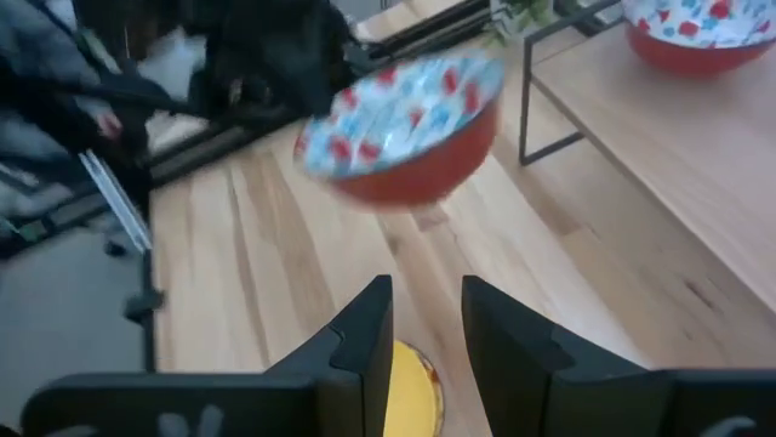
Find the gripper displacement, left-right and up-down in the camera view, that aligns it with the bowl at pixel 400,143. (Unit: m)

left by 0.004 meters; up by 0.016 meters

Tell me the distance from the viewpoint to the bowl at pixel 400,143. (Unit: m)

approx. 0.232 meters

